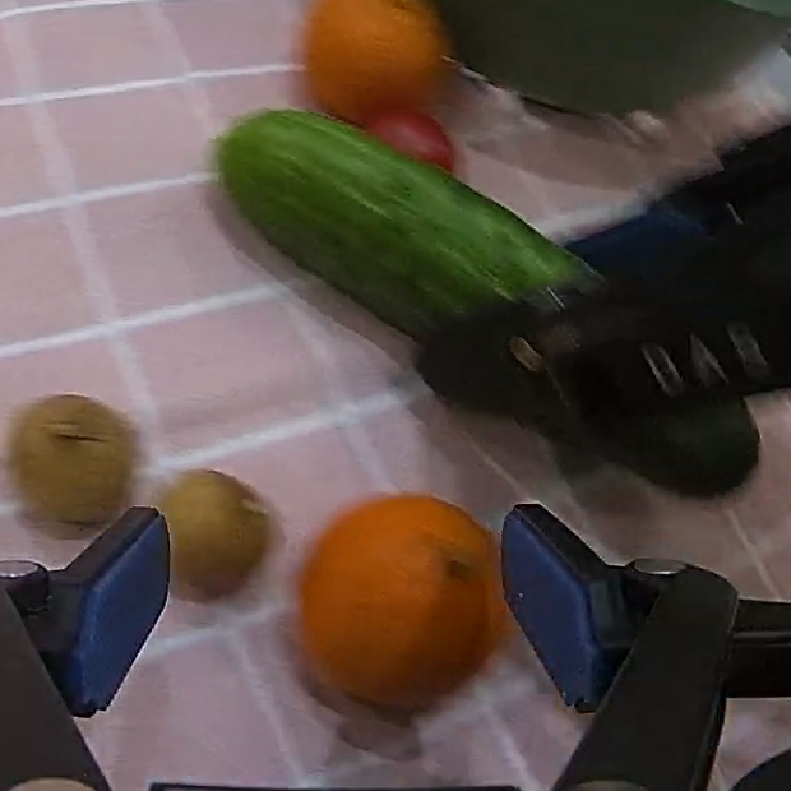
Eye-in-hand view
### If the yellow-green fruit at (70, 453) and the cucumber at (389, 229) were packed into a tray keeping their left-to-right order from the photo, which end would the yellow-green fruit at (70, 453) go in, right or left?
Left.

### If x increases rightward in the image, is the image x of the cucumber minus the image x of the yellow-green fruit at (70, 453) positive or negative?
Positive.

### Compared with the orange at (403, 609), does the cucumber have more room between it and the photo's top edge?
No.

